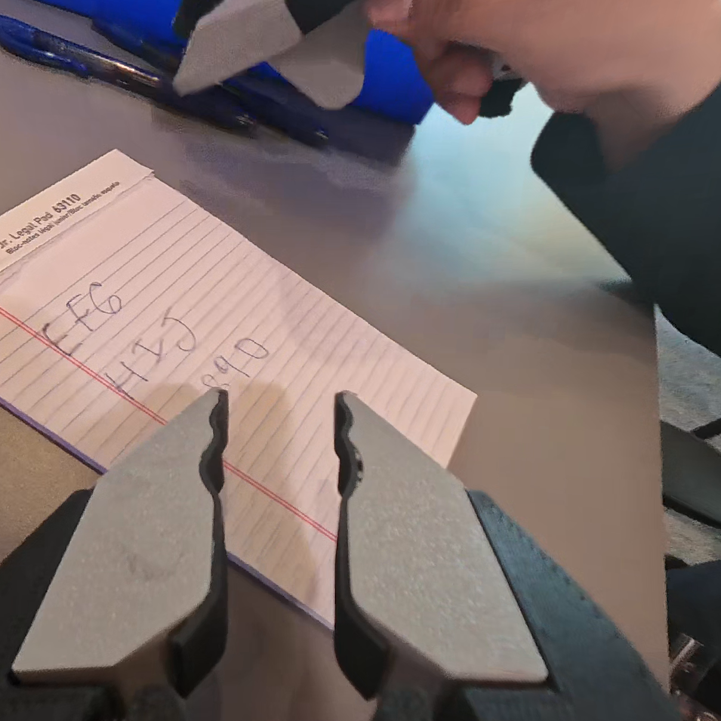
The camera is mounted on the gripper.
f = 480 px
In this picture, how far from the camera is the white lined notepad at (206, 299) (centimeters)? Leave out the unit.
20.3
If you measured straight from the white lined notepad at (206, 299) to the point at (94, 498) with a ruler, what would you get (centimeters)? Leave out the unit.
13.3
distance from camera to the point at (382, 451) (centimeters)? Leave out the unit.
10.5
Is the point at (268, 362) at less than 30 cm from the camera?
Yes
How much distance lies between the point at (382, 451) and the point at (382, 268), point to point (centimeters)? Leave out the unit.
17.3
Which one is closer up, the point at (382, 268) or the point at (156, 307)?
point at (156, 307)
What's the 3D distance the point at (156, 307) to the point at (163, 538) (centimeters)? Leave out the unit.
13.6
